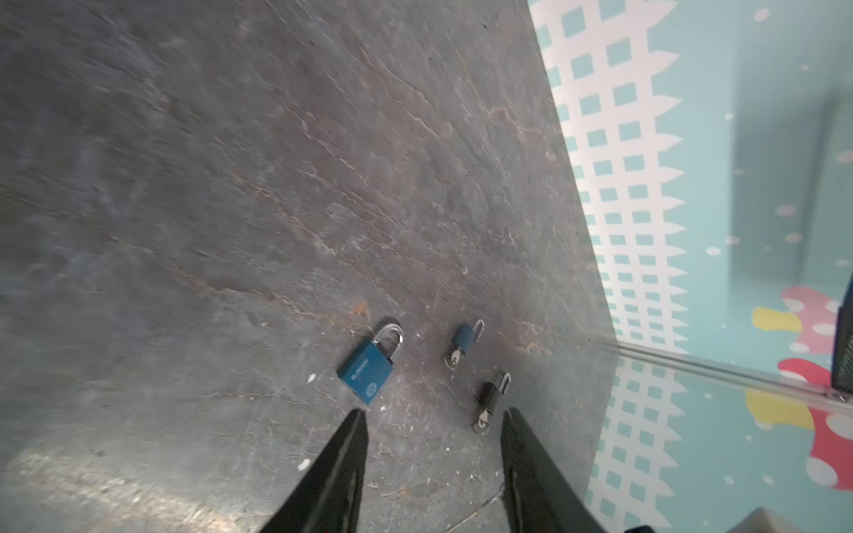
As pictured, is the black padlock @ <492, 396> to the left or the right of the gripper fingers?
=> right
To avoid the smaller blue padlock @ <463, 342>, does the gripper go right or left?
=> left
